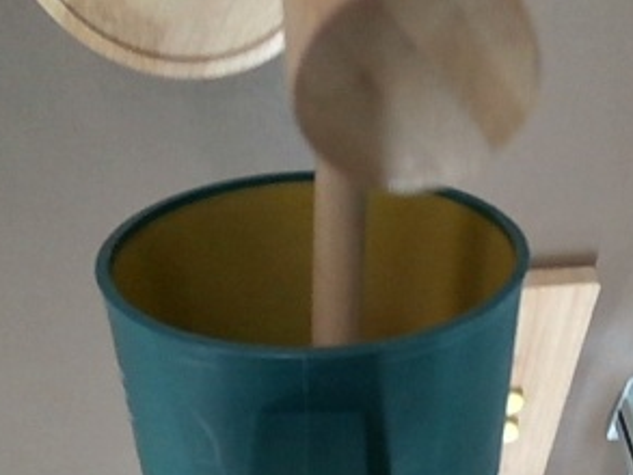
1. Checking: how far is the cup @ (184, 452) from the thin peg @ (344, 258)? (Unit: m) Number only.
0.05
2. The spot at (91, 63) is how far from the camera? (Unit: m) Number only.
0.41
3. The cup @ (184, 452) closer than the thick rack post @ (398, 20)? Return a boolean.
False
4. Camera distance of the thin peg @ (344, 258)? (Unit: m) Number only.
0.16
